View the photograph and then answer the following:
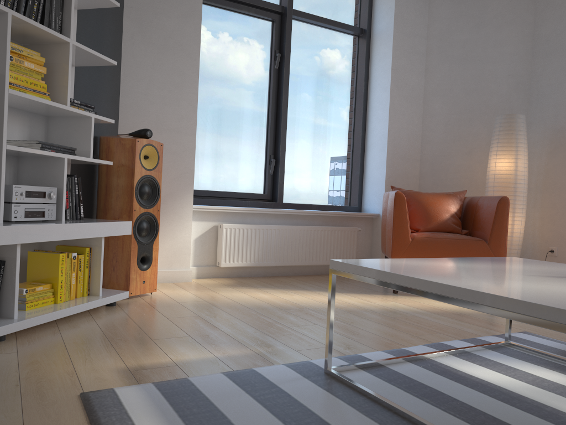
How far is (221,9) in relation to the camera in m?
4.38

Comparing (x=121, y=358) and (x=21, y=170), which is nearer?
(x=121, y=358)

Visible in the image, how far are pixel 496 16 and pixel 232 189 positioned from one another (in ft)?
10.2

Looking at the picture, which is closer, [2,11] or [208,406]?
[208,406]

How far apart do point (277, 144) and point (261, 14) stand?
1204mm

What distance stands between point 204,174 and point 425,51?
260 centimetres

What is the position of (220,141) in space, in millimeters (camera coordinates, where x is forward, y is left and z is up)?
(4434, 567, 642)

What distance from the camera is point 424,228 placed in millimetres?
3986

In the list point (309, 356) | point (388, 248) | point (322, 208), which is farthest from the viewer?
point (322, 208)

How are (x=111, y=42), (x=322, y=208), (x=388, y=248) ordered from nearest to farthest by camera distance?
(x=111, y=42) → (x=388, y=248) → (x=322, y=208)

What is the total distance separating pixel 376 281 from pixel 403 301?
6.41ft

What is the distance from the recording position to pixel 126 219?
305cm

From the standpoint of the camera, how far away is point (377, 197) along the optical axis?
16.1 feet

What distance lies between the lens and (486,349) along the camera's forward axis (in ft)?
7.56

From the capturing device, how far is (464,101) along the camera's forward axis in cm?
491

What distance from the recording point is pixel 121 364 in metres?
1.88

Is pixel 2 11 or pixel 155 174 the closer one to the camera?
pixel 2 11

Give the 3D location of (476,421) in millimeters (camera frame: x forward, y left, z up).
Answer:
(1501, -591, -639)

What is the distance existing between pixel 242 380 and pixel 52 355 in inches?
31.5

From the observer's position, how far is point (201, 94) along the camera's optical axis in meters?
4.33

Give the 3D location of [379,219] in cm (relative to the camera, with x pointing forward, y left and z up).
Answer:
(486, -96, -7)

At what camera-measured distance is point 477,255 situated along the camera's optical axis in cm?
372

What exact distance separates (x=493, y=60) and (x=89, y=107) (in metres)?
3.89
